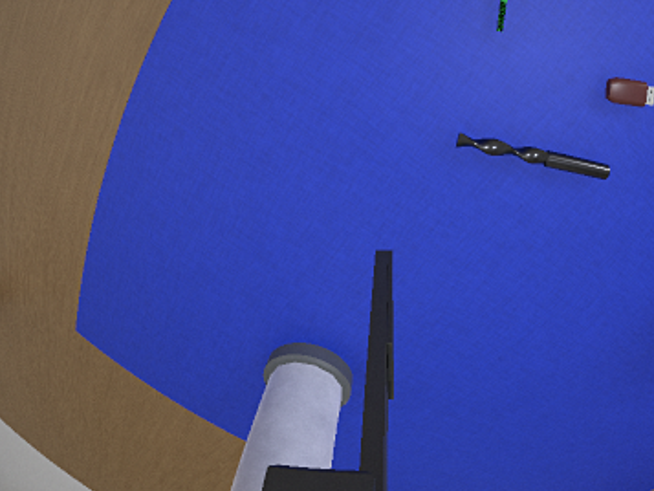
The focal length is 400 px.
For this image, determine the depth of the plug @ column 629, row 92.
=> The distance from the camera to the plug @ column 629, row 92 is 21.0 centimeters.
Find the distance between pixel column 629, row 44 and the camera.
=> The depth of pixel column 629, row 44 is 20.1 centimeters.
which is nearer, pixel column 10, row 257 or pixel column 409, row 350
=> Weighing pixel column 10, row 257 against pixel column 409, row 350 for camera distance, the nearer is pixel column 409, row 350.
